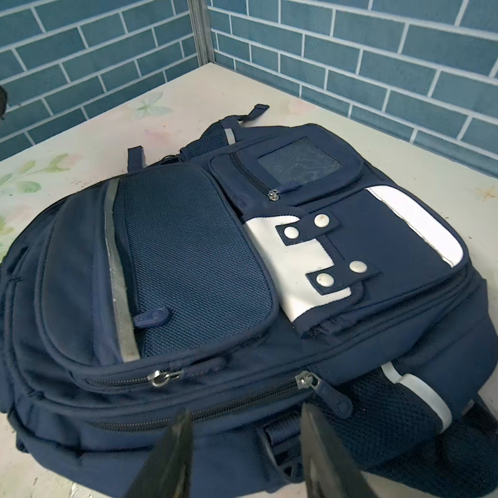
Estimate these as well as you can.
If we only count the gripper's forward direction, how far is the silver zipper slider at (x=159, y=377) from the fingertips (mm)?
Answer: The forward distance from the fingertips along the gripper's axis to the silver zipper slider at (x=159, y=377) is 65 mm.
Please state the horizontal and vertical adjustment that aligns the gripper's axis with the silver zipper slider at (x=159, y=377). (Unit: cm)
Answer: To center the silver zipper slider at (x=159, y=377) on the tool axis, the gripper moves 5.0 cm left and 5.3 cm down.
